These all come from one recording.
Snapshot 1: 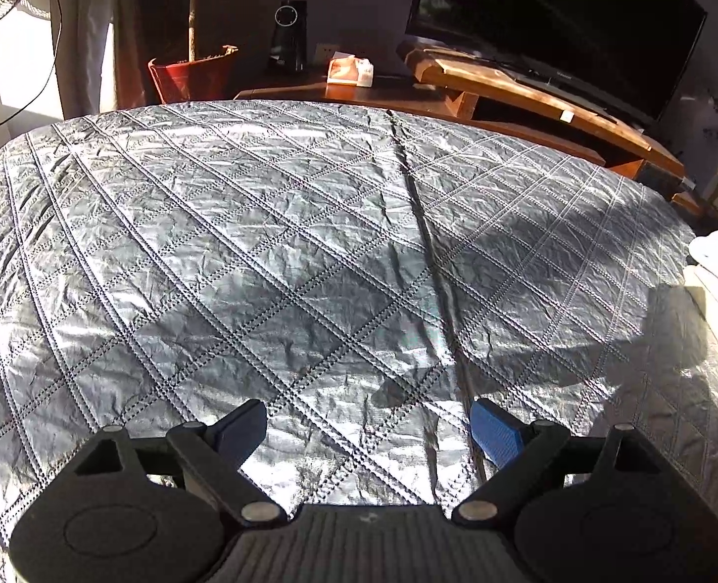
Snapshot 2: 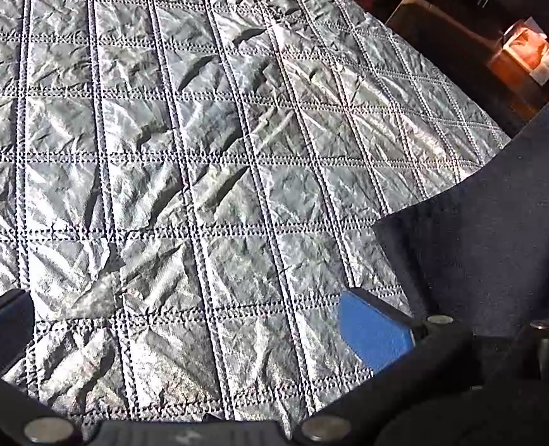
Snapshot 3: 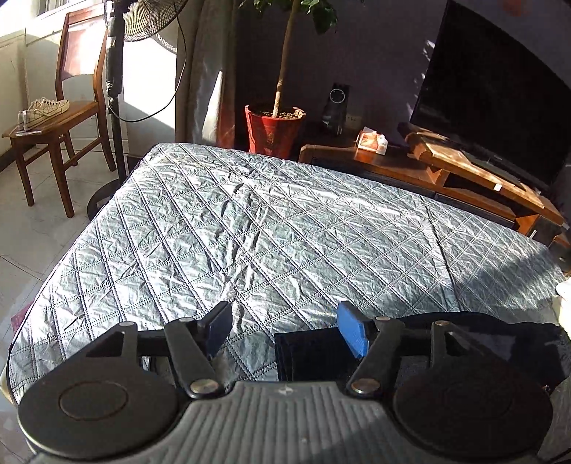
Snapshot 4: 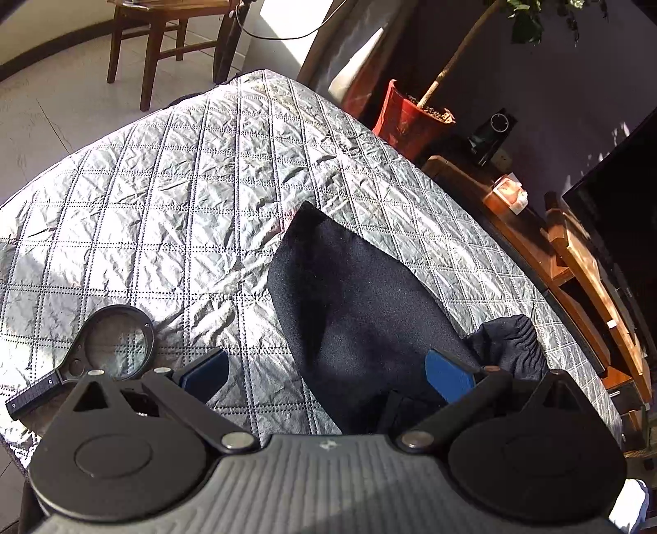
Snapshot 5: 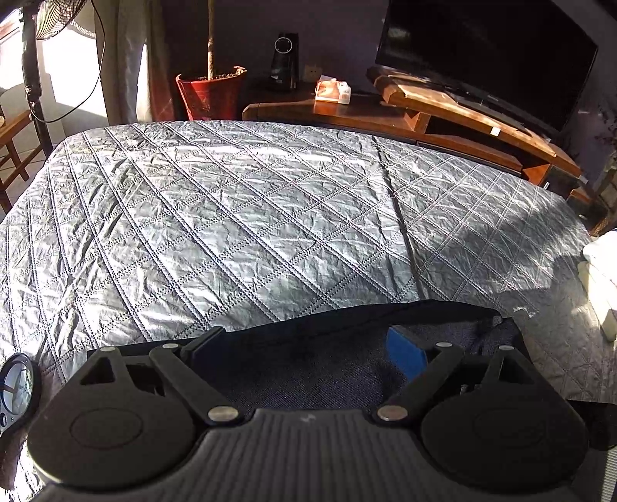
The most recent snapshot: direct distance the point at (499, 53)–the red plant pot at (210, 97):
1146 mm
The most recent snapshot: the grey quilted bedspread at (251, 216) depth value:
331 mm
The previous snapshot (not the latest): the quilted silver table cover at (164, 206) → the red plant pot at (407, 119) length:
817 mm
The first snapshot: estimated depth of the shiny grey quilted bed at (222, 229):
278 mm
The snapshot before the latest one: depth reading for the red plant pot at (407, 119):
845 mm
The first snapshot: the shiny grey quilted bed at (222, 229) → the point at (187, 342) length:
108 mm
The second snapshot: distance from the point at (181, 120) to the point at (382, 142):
173 mm
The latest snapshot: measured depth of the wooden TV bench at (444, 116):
854 mm
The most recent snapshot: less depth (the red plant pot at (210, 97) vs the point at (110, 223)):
The point at (110, 223)
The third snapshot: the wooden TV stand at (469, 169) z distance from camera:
989 mm
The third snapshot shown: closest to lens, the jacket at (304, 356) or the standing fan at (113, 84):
The jacket
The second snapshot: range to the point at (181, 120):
309 mm
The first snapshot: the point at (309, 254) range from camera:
272 mm
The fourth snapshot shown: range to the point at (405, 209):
438 mm
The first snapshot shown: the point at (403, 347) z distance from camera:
229 mm
